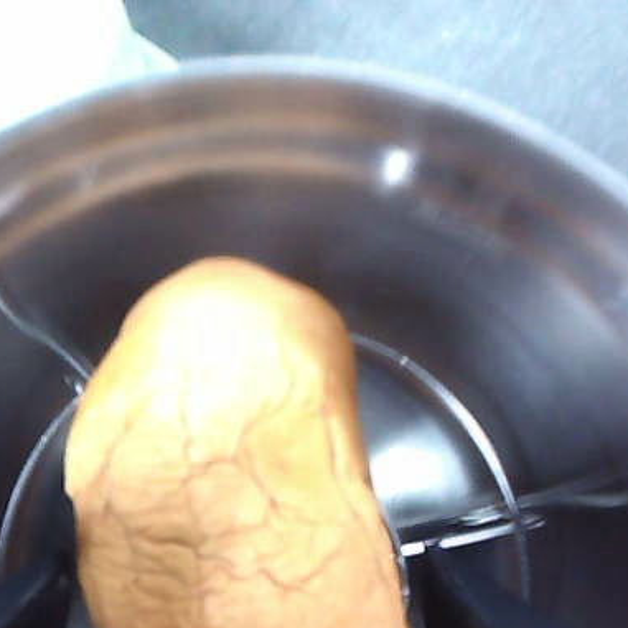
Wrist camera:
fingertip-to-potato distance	0.9 in.
